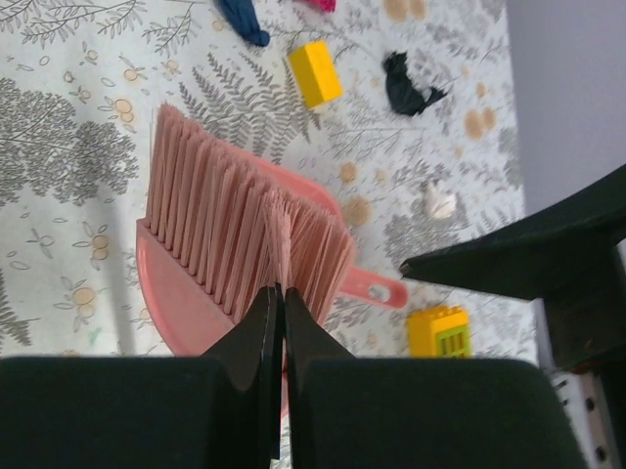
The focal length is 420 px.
From where this photo was taken, how far away is pixel (353,170)?
~417 millimeters.
Pixel (612,347) or pixel (472,306), farther from camera?
Pixel (472,306).
which one closer to camera, pixel (74,194) or pixel (339,160)?
Pixel (74,194).
Tell me the distance from the viewpoint to pixel (206,217).
~153 millimeters.
distance from camera to pixel (33,254)?
~247 millimeters.
